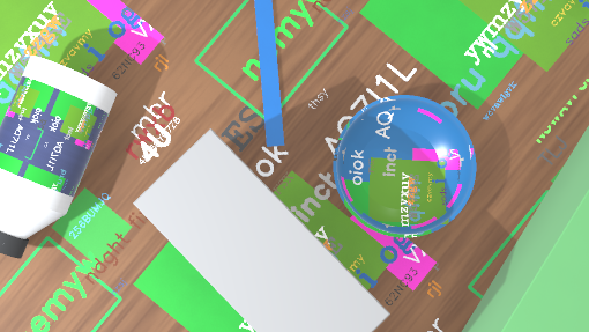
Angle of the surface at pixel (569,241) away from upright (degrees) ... 90
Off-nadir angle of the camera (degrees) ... 6
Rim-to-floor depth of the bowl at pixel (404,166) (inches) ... 0.8
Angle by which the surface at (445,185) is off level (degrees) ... 35
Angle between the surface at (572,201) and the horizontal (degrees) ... 90
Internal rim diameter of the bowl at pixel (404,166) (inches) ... 3.7
